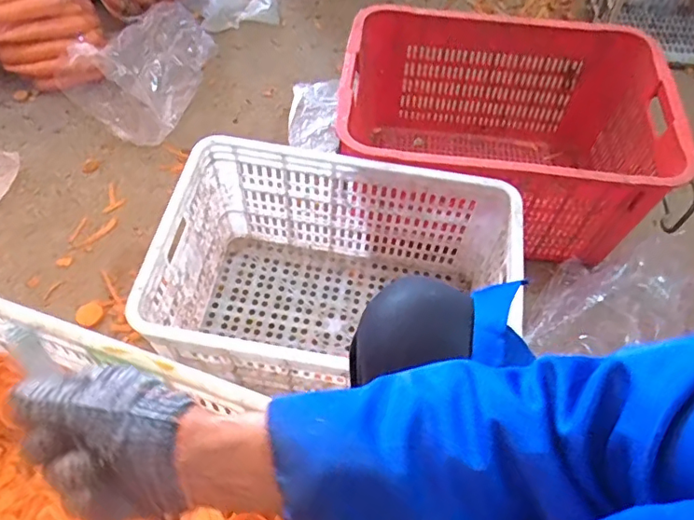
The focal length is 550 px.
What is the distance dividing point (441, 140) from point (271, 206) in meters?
0.571

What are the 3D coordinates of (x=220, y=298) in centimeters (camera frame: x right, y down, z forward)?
(-24.5, 7.5, 106.9)

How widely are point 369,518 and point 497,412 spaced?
101mm

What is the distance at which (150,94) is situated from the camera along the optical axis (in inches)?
53.03

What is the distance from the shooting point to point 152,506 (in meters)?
0.352

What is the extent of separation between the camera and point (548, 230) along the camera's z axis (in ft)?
3.609

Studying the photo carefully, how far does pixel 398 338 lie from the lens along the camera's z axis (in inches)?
19.04

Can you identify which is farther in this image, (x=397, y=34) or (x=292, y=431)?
(x=397, y=34)

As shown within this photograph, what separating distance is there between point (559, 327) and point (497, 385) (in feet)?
2.367

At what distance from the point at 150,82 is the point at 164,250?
765 millimetres

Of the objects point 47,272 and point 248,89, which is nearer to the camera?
point 47,272

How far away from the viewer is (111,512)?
0.343 m

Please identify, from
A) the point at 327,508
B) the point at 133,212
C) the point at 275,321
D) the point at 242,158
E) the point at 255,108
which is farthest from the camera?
the point at 255,108

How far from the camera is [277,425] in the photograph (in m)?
0.353

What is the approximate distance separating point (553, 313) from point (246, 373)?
596mm

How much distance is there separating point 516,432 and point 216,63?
1443mm

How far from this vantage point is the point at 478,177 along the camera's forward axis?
0.885 meters

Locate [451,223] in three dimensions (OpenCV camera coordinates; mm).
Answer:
(190, -67, 995)

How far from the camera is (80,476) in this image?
337 millimetres

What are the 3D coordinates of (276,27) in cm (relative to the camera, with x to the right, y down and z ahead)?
(-22.0, -72.6, 172.1)

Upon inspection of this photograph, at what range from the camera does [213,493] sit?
35.7 centimetres

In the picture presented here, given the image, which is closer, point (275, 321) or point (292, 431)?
point (292, 431)

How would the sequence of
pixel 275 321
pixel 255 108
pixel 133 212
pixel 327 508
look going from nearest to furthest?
pixel 327 508 < pixel 275 321 < pixel 133 212 < pixel 255 108
